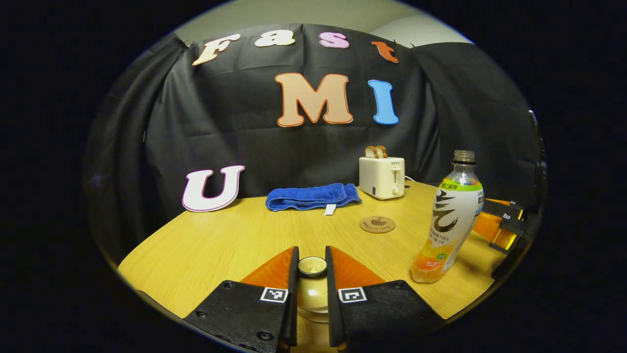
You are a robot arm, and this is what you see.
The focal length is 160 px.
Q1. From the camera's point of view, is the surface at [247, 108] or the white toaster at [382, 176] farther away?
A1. surface at [247, 108]

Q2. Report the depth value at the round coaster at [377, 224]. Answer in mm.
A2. 364

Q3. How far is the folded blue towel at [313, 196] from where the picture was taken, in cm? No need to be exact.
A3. 58

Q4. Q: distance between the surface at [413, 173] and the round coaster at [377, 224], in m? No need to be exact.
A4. 0.66

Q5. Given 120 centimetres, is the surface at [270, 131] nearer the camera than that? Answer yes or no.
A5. yes

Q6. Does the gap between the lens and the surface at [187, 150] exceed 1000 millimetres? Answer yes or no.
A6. no

